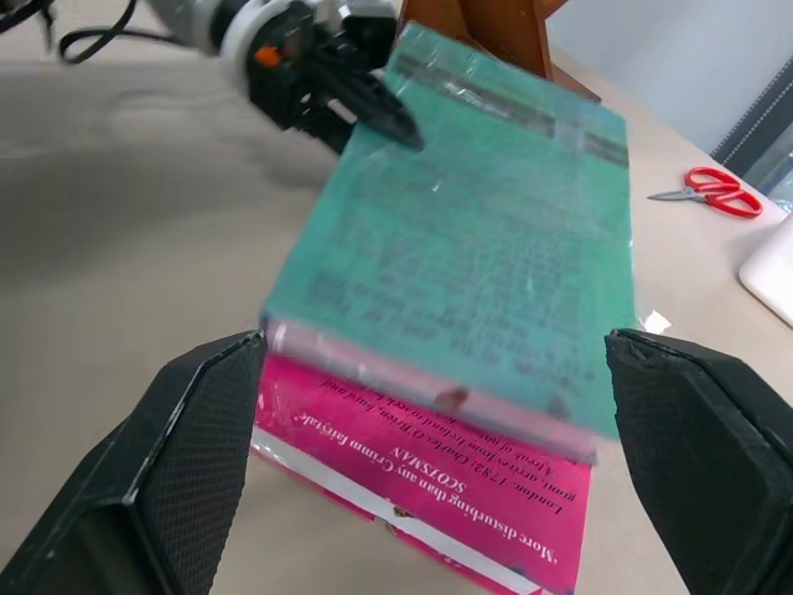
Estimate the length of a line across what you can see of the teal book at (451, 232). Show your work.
Actual span ≈ 15.5 cm
Opposite edges: (331, 180), (633, 312)
Span in pixels = √((633 − 331)² + (312 − 180)²) = 330 px
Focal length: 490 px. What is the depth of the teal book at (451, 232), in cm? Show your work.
Distance = focal length × actual span / span in pixels = 490 × 15.5 / 330 = 23.0 cm
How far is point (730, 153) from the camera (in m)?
0.743
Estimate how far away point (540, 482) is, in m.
0.211
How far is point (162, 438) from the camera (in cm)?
6.2
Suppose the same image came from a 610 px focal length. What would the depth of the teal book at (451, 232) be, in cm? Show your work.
Distance = focal length × actual span / span in pixels = 610 × 15.5 / 330 = 28.7 cm
